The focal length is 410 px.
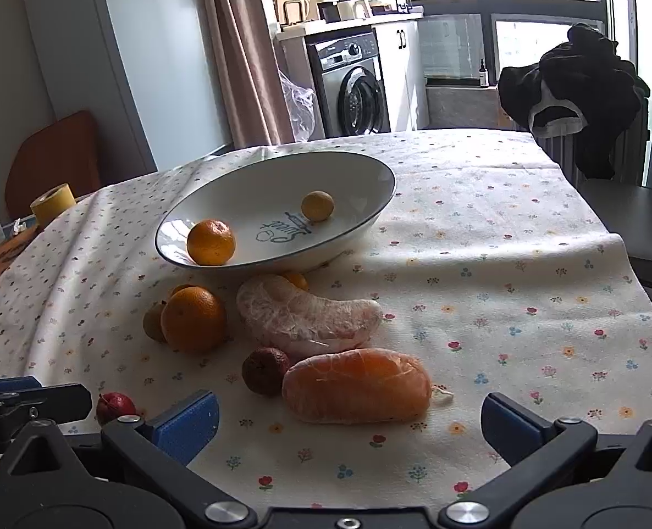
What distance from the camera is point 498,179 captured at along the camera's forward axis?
0.379 metres

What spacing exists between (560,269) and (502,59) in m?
2.769

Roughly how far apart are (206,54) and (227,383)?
1257 mm

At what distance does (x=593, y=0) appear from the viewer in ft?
5.708

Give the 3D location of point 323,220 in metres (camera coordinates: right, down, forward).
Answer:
(-0.002, -0.039, 0.358)

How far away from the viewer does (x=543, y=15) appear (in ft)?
6.556

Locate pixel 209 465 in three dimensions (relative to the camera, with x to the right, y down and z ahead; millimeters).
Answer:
(-60, 100, 183)

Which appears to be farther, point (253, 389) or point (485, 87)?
point (485, 87)

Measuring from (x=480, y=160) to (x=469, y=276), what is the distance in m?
0.217

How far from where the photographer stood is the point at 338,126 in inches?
71.65

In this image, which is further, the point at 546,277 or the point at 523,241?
the point at 523,241

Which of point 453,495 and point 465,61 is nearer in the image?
point 453,495

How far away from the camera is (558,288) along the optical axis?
0.236m

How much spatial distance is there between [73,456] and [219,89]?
1371 millimetres

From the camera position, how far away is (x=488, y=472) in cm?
15.2

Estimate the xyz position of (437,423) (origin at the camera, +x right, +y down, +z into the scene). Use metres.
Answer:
(0.053, 0.075, 0.180)

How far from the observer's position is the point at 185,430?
0.341ft

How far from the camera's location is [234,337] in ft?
0.854

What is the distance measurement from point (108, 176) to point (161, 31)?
496 millimetres

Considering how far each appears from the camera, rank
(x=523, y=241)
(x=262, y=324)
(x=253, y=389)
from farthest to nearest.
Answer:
1. (x=523, y=241)
2. (x=262, y=324)
3. (x=253, y=389)

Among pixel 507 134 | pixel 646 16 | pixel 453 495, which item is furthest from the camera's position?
pixel 646 16

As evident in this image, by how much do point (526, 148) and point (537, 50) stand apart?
248.4 cm

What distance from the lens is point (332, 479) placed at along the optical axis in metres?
0.166
